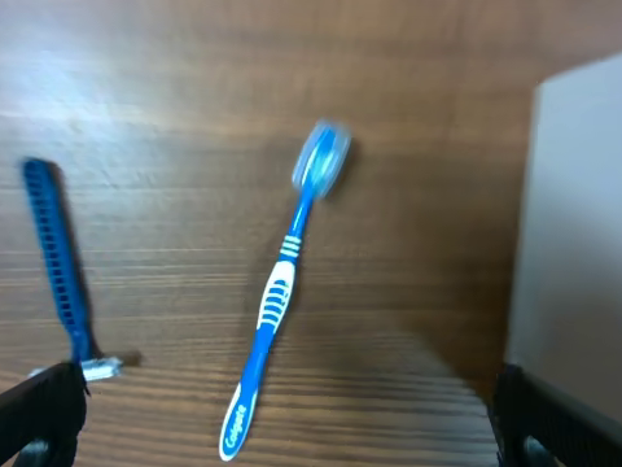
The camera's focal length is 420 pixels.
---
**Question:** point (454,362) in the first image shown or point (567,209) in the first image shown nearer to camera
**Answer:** point (567,209) in the first image shown

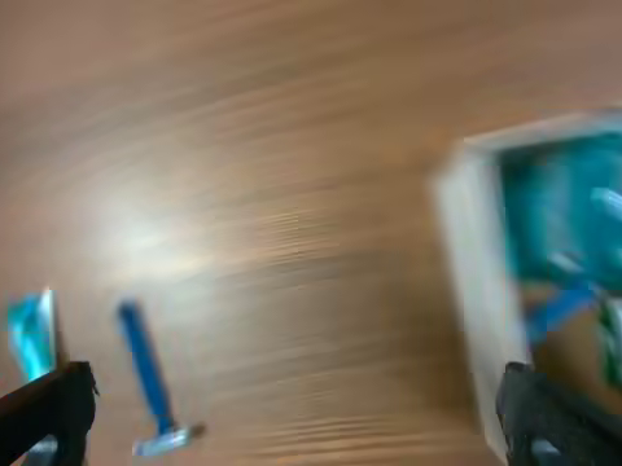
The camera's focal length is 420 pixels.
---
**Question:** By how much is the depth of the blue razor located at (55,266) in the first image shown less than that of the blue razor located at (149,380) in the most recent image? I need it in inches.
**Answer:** 4.6 inches

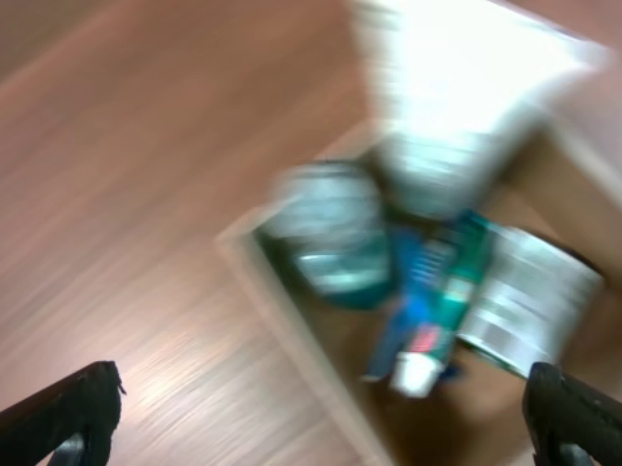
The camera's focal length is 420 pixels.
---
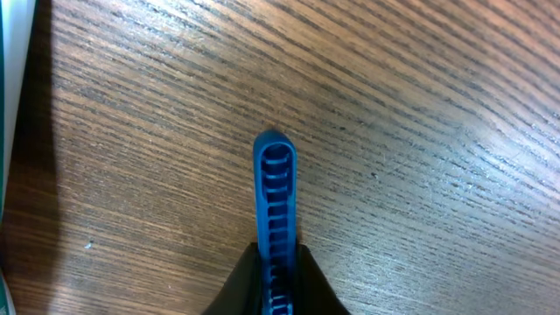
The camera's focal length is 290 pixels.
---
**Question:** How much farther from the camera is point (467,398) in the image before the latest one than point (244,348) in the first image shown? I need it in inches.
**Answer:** 2.6 inches

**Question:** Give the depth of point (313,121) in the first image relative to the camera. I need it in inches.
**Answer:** about 8.4 inches

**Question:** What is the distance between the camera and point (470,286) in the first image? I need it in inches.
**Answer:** about 9.1 inches

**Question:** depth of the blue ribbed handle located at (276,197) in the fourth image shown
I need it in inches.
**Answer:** about 3.3 inches

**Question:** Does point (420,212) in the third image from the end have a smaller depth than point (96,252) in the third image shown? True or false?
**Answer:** true

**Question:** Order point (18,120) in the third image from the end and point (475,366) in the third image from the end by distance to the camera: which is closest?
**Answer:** point (475,366) in the third image from the end

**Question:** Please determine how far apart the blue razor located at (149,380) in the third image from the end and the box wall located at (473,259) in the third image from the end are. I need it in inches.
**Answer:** about 10.3 inches

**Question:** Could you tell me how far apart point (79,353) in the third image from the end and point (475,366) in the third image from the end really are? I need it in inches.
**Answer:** about 12.0 inches

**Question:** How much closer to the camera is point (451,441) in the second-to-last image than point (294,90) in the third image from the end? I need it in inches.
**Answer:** 1.9 inches

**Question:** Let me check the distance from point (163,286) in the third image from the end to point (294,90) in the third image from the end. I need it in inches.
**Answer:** about 7.4 inches

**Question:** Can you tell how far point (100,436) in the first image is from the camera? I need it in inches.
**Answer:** about 8.8 inches

